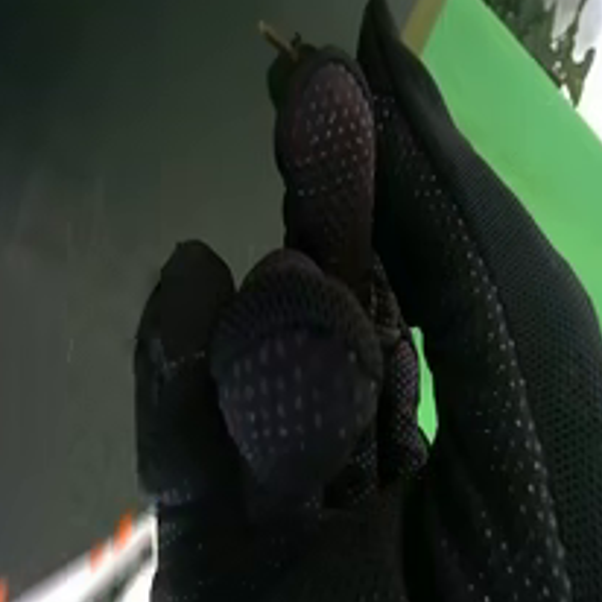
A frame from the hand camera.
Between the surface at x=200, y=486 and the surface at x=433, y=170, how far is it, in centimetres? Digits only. 6.3
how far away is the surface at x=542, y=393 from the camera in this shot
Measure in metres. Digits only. 0.056
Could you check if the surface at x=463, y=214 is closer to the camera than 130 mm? yes
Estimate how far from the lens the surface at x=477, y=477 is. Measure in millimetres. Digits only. 58
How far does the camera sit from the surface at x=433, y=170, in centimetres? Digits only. 6.7
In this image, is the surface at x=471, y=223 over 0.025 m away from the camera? yes
